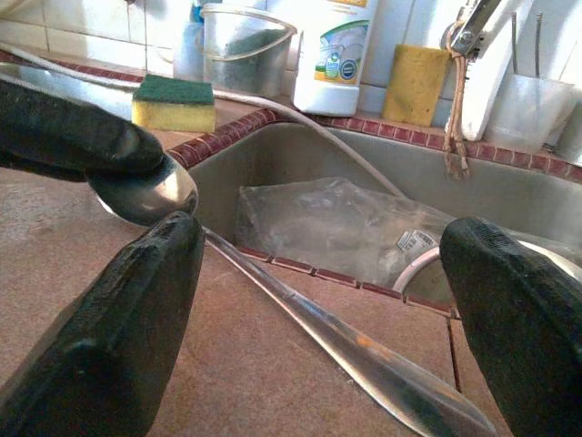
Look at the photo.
From the viewpoint of this photo, the spot at pixel (37, 204) is 0.17m away.
The camera sees the spot at pixel (293, 235) at a depth of 0.40m.
Measured from the camera, the spot at pixel (293, 387) is 0.11m away.
